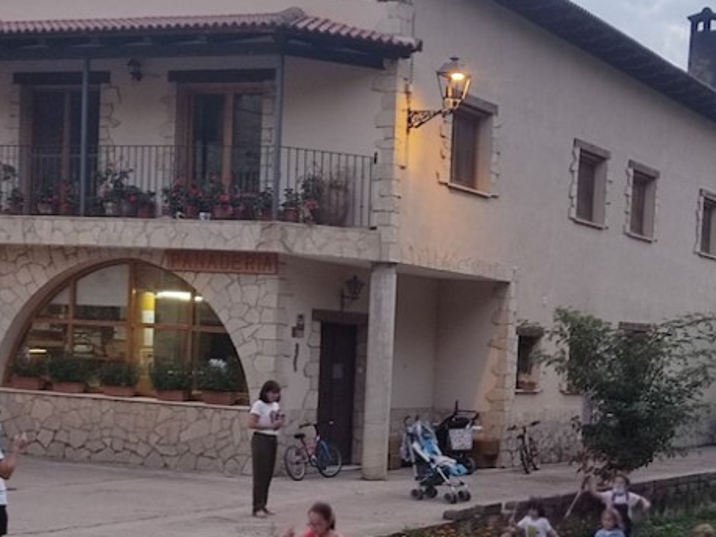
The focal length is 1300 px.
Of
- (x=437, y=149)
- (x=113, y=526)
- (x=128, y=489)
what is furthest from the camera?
(x=437, y=149)

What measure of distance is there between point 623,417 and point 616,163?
803 centimetres

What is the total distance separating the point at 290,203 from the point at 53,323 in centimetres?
432

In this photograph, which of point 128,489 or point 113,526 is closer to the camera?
point 113,526

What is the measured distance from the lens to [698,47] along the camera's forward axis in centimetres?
3067

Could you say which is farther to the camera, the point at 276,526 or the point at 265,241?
the point at 265,241

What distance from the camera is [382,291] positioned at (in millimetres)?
17775

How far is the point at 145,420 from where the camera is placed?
1819 cm

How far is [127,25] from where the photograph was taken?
1764cm

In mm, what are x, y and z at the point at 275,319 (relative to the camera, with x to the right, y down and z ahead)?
(-1075, 679, 17432)

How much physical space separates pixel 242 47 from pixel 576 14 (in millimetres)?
5837

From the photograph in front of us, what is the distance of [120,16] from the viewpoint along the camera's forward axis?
63.7 ft

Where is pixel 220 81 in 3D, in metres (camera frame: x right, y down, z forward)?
(-1.88, -2.58, 18.75)

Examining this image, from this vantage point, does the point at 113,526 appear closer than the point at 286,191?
Yes

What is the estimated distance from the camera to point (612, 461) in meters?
17.2

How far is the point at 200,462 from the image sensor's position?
700 inches

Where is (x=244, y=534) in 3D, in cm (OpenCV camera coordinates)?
(-110, 259, 1272)

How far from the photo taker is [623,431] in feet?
56.1

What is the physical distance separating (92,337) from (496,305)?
6118mm

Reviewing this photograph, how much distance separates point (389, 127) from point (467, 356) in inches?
182

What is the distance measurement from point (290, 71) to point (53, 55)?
330cm

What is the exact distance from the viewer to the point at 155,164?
19.0 m

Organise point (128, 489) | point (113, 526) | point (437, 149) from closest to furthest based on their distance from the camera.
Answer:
point (113, 526)
point (128, 489)
point (437, 149)
